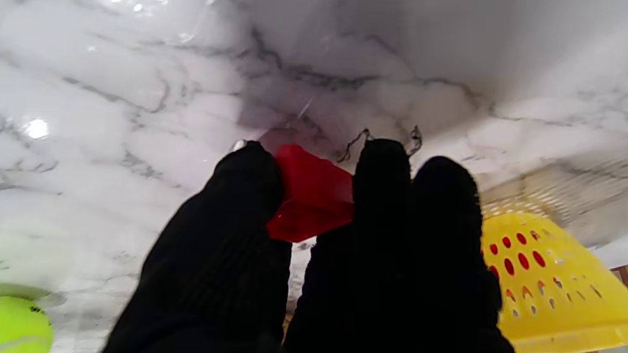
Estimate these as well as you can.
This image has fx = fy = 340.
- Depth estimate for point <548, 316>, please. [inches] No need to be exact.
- Approx. 5in.
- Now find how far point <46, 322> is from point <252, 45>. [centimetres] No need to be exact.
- Approx. 27cm.
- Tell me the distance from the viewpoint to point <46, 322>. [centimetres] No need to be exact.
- Approx. 24cm.
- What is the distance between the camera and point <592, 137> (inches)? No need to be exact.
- Approx. 6in.
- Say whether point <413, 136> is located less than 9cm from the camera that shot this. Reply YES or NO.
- NO.
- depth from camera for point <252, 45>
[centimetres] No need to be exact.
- Approx. 9cm.
